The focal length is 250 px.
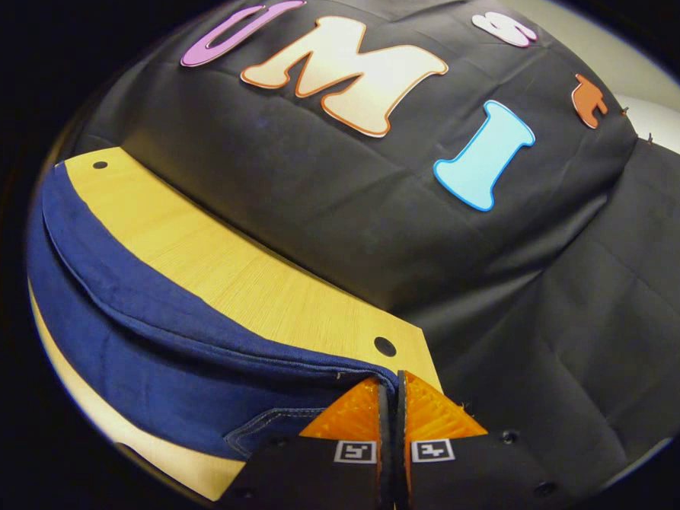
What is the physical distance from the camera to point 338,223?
0.481m

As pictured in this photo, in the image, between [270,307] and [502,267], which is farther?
[502,267]

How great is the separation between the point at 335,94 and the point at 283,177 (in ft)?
0.695

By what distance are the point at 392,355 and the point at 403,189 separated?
0.377m

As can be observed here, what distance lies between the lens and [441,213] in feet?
1.514

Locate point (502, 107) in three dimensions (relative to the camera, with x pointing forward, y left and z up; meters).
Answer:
(0.355, -0.336, 0.395)

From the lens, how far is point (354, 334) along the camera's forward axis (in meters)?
0.452

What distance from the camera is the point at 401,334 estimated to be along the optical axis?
0.534 meters

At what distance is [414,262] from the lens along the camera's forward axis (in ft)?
1.704

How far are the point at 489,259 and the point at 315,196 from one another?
44.6 cm

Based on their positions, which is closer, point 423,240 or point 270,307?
point 270,307

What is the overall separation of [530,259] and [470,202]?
0.981 ft

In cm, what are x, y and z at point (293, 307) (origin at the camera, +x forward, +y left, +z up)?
(43.3, 8.8, -10.8)

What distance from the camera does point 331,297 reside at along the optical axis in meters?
0.531

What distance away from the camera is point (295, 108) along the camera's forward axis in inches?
14.93

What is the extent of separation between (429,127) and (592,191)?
1.965ft

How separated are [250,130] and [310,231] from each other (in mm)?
274

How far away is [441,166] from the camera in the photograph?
42.0 centimetres

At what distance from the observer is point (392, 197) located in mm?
451

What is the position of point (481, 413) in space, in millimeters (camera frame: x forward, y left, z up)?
(500, -406, -568)
